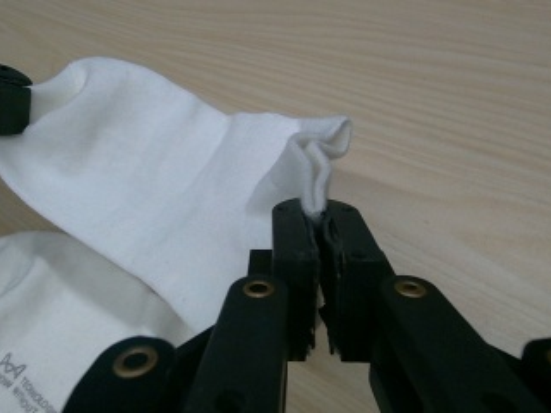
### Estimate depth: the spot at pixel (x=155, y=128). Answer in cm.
Approx. 16.6 cm

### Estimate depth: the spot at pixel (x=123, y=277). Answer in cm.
Approx. 17.6 cm

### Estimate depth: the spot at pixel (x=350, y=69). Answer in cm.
Approx. 23.5 cm

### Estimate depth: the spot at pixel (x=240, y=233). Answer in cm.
Approx. 12.2 cm

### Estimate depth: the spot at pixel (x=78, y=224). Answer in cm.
Approx. 15.5 cm

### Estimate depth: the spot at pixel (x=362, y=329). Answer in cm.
Approx. 7.6 cm

